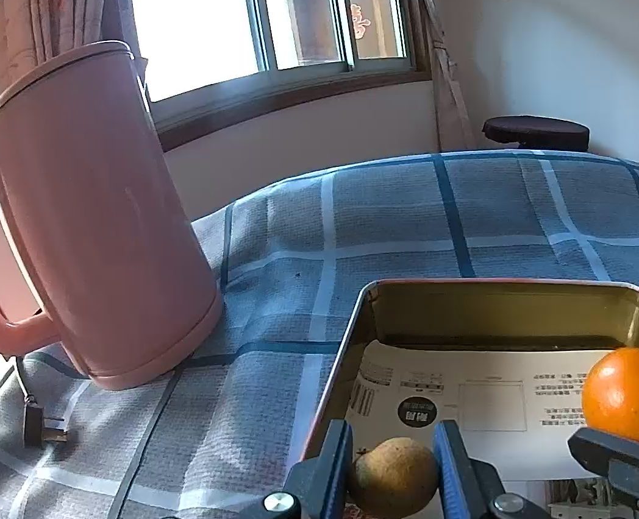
Input: I need the actual distance from pixel (125, 70) to the pink kettle at (87, 219), not the on-screen one. (in mm) No need to be exact. (Use unknown if it's out of view.)
Output: 102 mm
Input: Point to the small brown fruit, then give the depth in mm. (Use unknown if it's out of view.)
Output: (392, 484), 83 mm
Input: How far away does pixel (363, 216) sit from the point where this was shot, in mm? No need to be exact.
Output: 315 mm
